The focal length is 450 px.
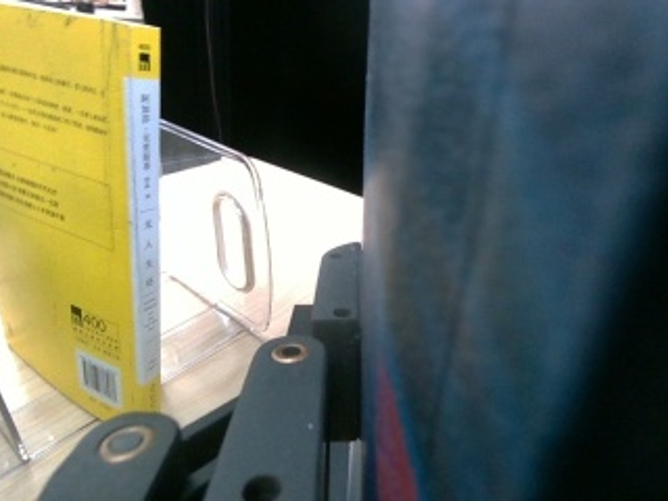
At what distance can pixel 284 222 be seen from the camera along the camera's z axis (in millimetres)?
536

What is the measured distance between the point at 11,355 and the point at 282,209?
1.037 ft

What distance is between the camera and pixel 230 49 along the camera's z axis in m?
1.344

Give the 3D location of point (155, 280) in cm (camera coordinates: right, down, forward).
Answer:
(-9.3, 1.6, 24.1)

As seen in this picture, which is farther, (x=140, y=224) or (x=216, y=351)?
(x=216, y=351)

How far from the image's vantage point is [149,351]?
0.830 feet

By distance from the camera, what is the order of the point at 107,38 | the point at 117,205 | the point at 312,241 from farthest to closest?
the point at 312,241
the point at 117,205
the point at 107,38

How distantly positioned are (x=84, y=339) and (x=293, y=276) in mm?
205

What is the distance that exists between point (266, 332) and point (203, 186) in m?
0.124

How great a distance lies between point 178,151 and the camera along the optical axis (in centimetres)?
33.1

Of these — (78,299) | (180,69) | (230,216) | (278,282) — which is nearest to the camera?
(78,299)

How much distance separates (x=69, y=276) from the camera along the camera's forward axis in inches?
9.96

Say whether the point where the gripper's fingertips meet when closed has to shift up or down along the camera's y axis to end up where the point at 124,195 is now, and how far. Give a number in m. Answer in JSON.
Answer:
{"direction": "up", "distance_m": 0.033}

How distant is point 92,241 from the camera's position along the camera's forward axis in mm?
234

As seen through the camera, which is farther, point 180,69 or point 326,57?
point 180,69

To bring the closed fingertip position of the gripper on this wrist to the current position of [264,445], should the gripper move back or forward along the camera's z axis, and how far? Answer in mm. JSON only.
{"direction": "back", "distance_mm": 59}

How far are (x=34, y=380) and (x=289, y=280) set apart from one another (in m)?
0.209

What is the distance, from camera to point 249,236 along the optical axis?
317 millimetres

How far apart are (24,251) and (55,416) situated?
0.335 ft

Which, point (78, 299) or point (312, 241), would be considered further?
point (312, 241)

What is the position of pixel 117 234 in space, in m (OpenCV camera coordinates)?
(-0.104, -0.008, 0.224)

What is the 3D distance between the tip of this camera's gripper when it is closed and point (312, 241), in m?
0.395

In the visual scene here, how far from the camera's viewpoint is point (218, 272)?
0.368m

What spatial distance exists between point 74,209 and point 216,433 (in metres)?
0.208

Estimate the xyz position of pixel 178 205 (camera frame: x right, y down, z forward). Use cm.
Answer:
(-12.4, -3.6, 36.8)

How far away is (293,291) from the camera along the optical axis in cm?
41.9

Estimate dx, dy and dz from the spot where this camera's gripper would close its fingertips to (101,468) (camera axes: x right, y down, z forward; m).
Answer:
(-0.041, 0.017, -0.061)
